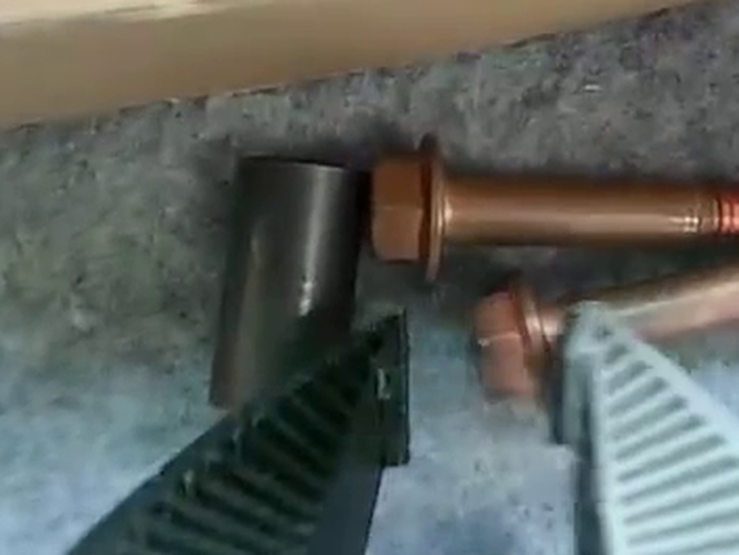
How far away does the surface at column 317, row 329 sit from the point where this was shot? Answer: 119mm
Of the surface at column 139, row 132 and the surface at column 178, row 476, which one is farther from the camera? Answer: the surface at column 139, row 132
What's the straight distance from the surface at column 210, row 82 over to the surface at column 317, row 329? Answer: 33mm
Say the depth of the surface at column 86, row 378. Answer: 130mm
